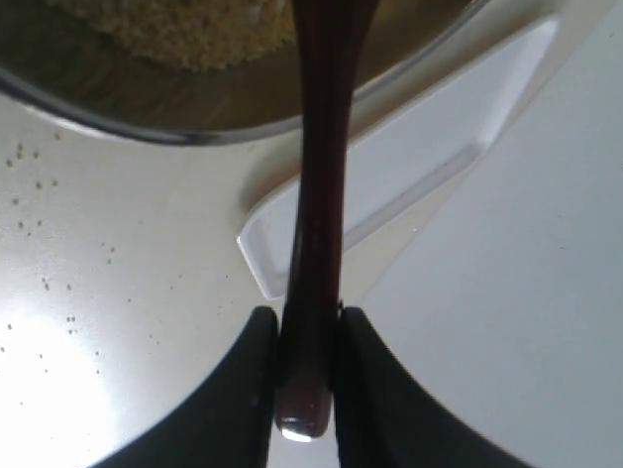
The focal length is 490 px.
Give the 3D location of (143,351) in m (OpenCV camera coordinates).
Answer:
(-0.123, 0.086, 0.363)

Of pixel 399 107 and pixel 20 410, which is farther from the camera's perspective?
pixel 20 410

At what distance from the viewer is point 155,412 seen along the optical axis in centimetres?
53.0

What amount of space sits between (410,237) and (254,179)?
41.8 cm

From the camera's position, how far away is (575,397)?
21.47 inches

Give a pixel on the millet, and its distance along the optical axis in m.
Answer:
(184, 26), 0.092 m

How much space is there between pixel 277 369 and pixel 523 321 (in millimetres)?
532

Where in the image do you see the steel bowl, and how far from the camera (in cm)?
(115, 106), 7.7 cm

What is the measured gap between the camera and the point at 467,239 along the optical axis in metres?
0.594

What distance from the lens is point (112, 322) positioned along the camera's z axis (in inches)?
11.47

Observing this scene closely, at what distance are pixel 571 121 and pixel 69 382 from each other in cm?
46.8

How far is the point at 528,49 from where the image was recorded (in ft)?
1.144

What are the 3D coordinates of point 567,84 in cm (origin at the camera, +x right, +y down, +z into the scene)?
(23.7, -13.8, 45.2)

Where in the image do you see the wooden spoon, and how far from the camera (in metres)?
[317, 194], 0.101 metres

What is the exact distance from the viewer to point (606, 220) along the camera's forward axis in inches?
18.24

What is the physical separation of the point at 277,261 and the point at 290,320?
0.281 m

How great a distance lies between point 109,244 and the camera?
0.224 metres

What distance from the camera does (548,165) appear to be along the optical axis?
1.606ft

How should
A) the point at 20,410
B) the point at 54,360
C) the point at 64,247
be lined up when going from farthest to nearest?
the point at 20,410 > the point at 54,360 > the point at 64,247

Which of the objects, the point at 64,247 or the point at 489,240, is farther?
the point at 489,240
